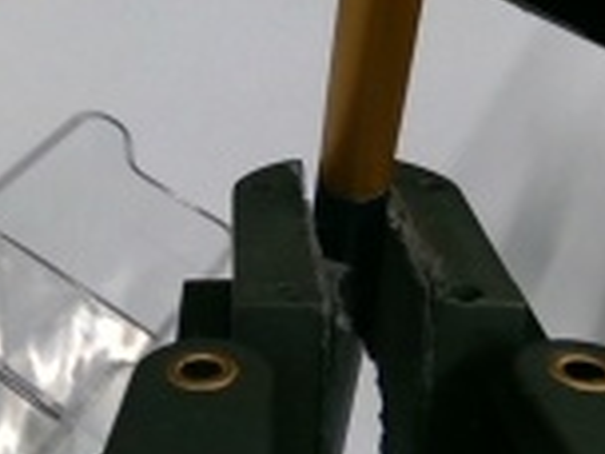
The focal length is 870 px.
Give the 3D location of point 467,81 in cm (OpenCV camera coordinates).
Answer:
(9.2, -8.2, 48.4)

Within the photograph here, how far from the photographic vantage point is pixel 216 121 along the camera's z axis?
417 millimetres

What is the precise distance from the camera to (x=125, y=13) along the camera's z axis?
0.450 metres

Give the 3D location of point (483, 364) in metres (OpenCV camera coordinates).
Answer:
(0.016, 0.012, 0.079)

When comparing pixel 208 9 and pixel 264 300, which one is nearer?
pixel 264 300

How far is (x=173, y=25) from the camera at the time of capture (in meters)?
0.453

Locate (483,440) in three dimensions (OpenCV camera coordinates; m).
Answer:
(0.016, 0.019, 0.081)

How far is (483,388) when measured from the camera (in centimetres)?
8.0

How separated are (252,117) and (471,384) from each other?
354 millimetres

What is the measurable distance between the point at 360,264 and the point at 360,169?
12mm

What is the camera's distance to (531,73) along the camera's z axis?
1.653ft

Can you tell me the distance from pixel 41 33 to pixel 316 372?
0.386 m

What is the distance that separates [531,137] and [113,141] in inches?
10.75

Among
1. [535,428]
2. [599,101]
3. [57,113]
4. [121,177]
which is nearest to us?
[535,428]

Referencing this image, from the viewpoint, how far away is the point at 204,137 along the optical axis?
40.8 cm

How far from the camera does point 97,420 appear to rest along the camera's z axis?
217 millimetres

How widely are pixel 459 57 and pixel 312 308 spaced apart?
438 mm

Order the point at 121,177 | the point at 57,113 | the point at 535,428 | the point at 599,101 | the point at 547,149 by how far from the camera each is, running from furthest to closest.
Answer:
the point at 599,101 → the point at 547,149 → the point at 57,113 → the point at 121,177 → the point at 535,428

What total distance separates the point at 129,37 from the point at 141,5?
0.094 ft

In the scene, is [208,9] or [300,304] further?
[208,9]

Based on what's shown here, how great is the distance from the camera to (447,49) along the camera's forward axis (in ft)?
1.631

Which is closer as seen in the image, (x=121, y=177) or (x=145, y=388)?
(x=145, y=388)

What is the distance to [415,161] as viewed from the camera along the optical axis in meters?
0.434
